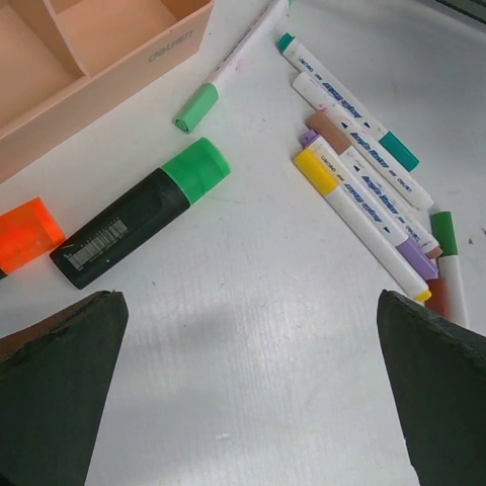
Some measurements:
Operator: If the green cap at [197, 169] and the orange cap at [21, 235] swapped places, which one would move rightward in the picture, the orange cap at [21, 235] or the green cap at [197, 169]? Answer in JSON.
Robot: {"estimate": "the orange cap"}
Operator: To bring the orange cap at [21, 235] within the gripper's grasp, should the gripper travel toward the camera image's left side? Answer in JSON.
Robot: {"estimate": "yes"}
